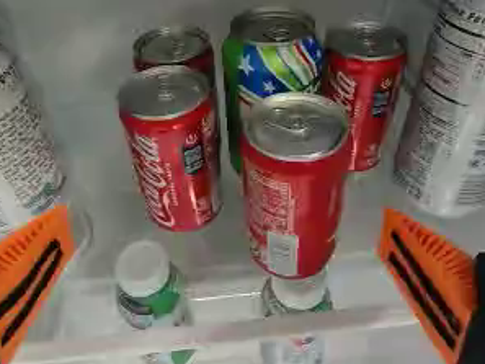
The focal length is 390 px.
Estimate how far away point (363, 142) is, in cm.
28.8
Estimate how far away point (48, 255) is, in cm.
15.7
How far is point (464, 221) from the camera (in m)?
0.277
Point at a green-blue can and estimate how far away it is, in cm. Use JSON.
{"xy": [273, 65], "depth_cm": 23.3}
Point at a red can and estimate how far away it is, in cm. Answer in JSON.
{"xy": [361, 93], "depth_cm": 26.1}
